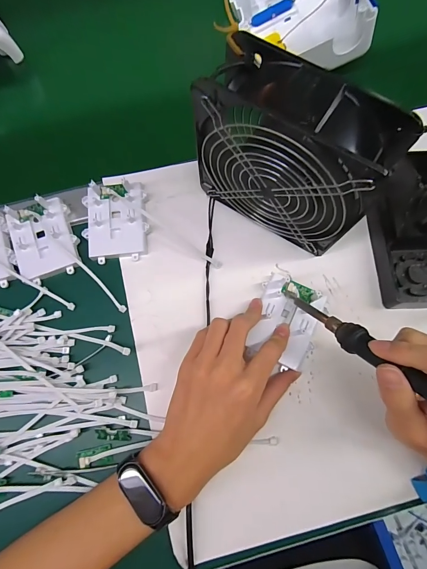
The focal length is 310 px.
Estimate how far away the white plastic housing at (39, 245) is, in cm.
31.7
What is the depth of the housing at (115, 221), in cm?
32.7
